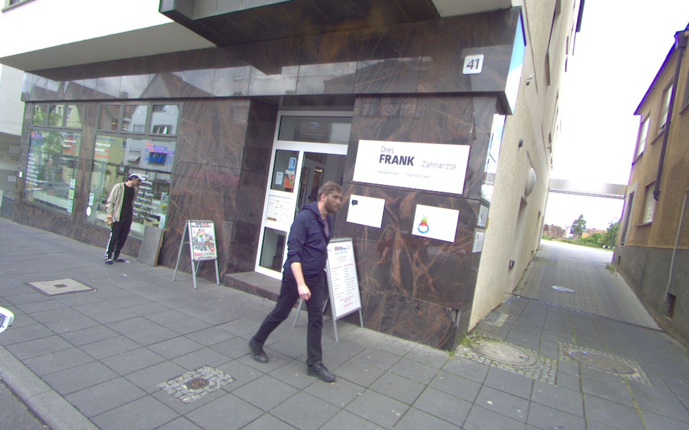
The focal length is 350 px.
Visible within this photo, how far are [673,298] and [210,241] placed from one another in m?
9.70

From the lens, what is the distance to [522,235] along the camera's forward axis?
884 cm

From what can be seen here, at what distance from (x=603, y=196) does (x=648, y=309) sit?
29.5 feet

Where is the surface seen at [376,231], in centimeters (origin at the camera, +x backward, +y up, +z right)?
(-454, -8, 40)

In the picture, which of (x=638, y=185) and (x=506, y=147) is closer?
(x=506, y=147)

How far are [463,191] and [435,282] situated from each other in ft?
3.43

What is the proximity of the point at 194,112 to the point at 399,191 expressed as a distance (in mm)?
4280

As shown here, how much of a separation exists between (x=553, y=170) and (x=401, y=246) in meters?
16.7

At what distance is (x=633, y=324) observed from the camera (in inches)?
308

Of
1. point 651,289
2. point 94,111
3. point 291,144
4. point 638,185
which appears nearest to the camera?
point 291,144

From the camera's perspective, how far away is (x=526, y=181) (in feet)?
25.4

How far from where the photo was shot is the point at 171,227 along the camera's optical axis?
265 inches

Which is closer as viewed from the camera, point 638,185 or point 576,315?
point 576,315

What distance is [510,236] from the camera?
669 cm

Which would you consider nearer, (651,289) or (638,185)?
(651,289)

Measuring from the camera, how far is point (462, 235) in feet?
13.0

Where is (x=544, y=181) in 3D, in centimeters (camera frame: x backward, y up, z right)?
(-1320, 153, 740)

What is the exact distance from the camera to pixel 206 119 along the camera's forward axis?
6.30m

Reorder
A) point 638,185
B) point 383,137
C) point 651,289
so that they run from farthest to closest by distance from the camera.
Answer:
1. point 638,185
2. point 651,289
3. point 383,137

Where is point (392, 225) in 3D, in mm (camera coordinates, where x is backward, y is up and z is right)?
(-4407, -17, 577)

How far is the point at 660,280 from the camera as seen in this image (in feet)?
28.1

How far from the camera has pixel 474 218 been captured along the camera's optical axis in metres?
3.88

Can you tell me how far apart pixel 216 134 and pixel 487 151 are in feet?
14.8
